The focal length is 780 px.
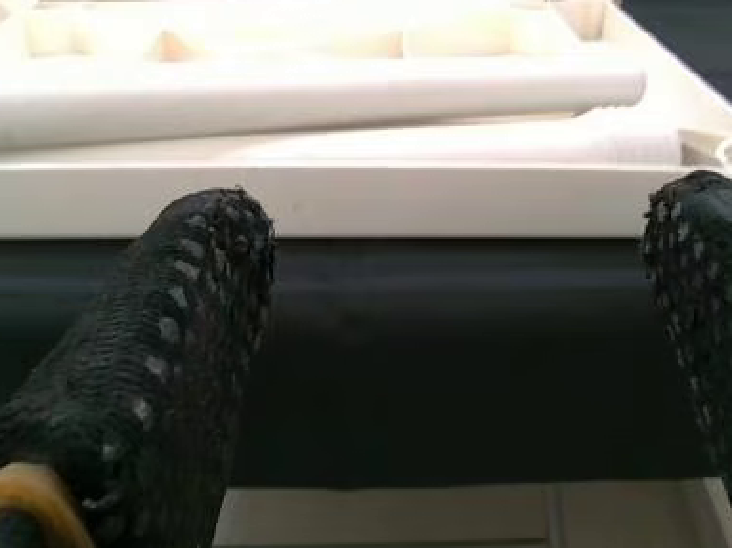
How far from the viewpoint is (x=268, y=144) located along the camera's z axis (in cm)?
31.3

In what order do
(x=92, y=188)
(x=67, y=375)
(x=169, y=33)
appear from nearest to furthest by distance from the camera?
(x=67, y=375)
(x=92, y=188)
(x=169, y=33)

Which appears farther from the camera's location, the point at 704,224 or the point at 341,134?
the point at 341,134

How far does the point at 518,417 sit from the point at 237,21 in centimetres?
37.3

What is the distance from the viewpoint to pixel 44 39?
0.55m

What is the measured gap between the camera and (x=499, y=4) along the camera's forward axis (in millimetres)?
550

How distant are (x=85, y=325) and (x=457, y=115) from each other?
27.4cm

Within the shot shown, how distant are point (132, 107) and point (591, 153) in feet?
0.62

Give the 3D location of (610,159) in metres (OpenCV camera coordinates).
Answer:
(0.100, -0.047, 0.306)

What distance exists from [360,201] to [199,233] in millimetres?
219

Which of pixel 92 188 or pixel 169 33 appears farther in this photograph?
pixel 169 33

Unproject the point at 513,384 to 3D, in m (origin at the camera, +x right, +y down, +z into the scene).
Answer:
(0.059, 0.044, 0.309)

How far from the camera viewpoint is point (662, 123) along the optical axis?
31.2 centimetres

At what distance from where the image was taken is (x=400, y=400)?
0.32m

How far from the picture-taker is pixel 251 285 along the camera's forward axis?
9.7 centimetres

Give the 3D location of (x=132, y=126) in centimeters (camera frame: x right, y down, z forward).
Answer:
(-9.5, -6.1, 31.3)

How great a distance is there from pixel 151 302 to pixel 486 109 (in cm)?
27.4

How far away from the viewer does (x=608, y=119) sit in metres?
0.32

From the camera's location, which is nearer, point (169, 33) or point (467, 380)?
point (467, 380)

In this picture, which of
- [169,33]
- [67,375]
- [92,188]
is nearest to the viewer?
[67,375]

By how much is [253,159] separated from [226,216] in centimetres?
21.9

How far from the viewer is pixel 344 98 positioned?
12.51 inches

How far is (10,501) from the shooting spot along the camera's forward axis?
2.36 inches
